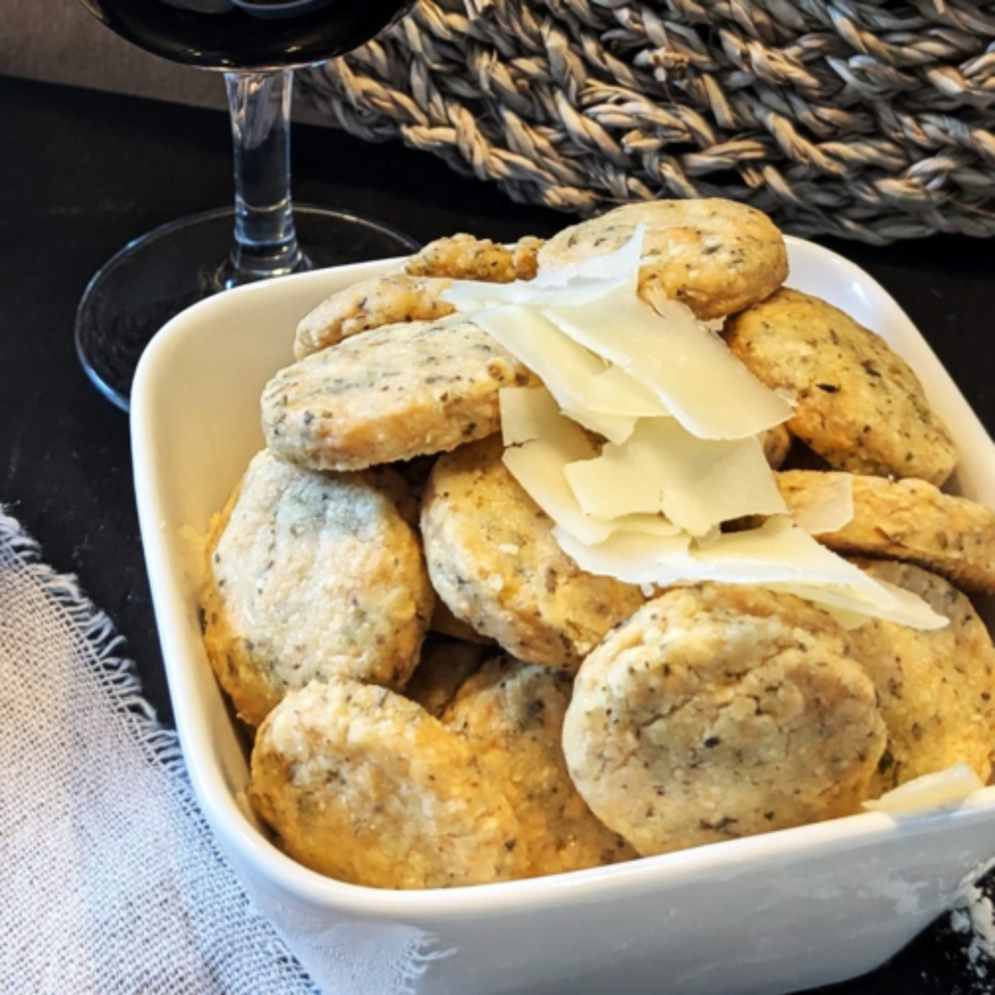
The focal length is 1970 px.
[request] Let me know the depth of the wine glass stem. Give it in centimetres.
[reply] 39.5
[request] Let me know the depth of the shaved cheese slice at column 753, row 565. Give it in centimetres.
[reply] 25.9
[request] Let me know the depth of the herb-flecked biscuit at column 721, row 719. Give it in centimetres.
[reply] 25.3
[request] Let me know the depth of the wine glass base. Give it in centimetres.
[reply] 41.7
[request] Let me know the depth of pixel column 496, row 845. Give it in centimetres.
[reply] 25.8
